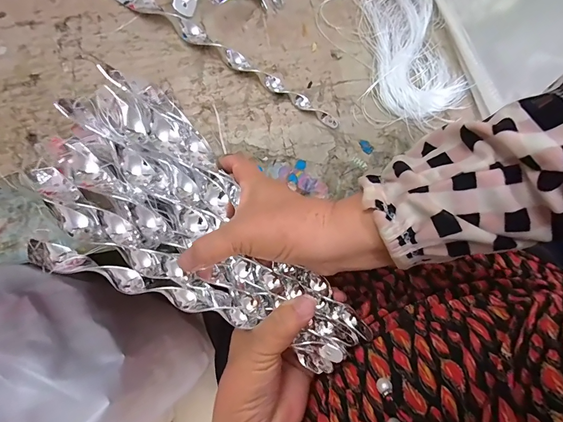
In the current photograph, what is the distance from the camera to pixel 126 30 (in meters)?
0.365

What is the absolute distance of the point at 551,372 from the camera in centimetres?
17.1

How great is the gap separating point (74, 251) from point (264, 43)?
29.1cm

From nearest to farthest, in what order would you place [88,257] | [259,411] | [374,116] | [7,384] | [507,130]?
1. [507,130]
2. [259,411]
3. [88,257]
4. [374,116]
5. [7,384]

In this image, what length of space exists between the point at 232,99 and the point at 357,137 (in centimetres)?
13.8

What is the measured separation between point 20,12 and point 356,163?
1.382 feet

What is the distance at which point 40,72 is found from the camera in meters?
0.355

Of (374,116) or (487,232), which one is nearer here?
(487,232)

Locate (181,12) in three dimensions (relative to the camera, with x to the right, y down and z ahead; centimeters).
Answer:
(-11.2, -22.4, 36.2)

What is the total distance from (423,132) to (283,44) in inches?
7.12

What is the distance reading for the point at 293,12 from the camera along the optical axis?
37.3 centimetres

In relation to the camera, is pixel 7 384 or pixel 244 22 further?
pixel 7 384

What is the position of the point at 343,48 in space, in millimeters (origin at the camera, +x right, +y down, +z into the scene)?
(70, -181, 363)

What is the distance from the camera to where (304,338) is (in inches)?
9.57

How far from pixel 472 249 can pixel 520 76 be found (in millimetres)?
447

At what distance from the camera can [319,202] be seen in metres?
0.225

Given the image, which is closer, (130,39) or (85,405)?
(130,39)

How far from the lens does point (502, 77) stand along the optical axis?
1.680 feet

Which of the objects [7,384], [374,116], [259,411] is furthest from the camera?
[7,384]

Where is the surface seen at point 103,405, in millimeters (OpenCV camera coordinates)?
(-281, 307, 533)

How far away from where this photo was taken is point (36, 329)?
550 millimetres

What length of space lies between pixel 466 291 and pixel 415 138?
0.160 metres

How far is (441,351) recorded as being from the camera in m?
0.219
